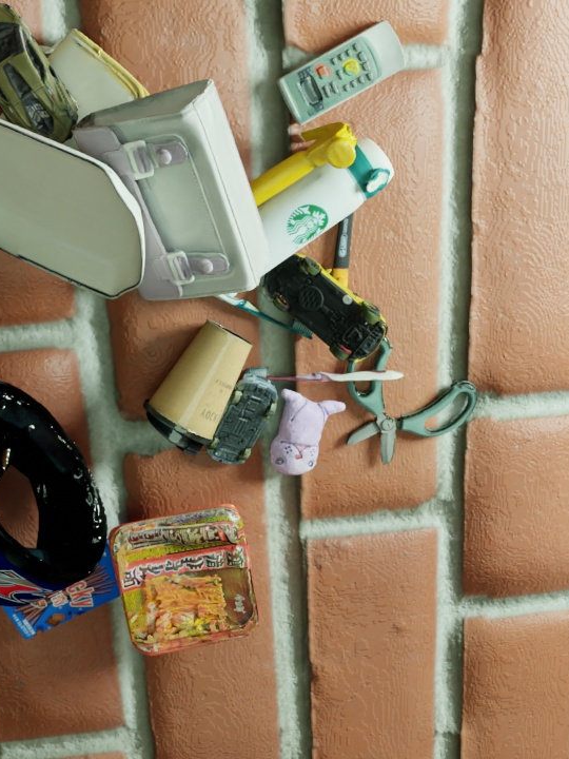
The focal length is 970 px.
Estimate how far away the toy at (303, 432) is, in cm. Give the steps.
Opposite edges: (300, 394), (282, 474)
Physical span across the line of sight ≈ 9.9 cm
Span in the image = sqrt((300 - 282)^2 + (474 - 394)^2) = 82 px
Depth = focal length * physical span / span in the image = 970 * 9.9 / 82 = 117.1 cm
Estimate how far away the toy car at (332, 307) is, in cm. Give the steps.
Opposite edges: (276, 266), (375, 352)
Physical span across the line of sight ≈ 15.0 cm
Span in the image = sqrt((375 - 276)^2 + (352 - 266)^2) = 131 px
Depth = focal length * physical span / span in the image = 970 * 15.0 / 131 = 111.1 cm
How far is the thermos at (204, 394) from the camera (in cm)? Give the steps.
Opposite edges: (241, 337), (166, 438)
Physical span across the line of sight ≈ 14.5 cm
Span in the image = sqrt((241 - 166)^2 + (438 - 337)^2) = 126 px
Depth = focal length * physical span / span in the image = 970 * 14.5 / 126 = 111.6 cm
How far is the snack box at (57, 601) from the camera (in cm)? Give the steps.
Opposite edges: (15, 628), (114, 569)
Physical span across the line of sight ≈ 14.4 cm
Span in the image = sqrt((114 - 15)^2 + (628 - 569)^2) = 115 px
Depth = focal length * physical span / span in the image = 970 * 14.4 / 115 = 121.5 cm
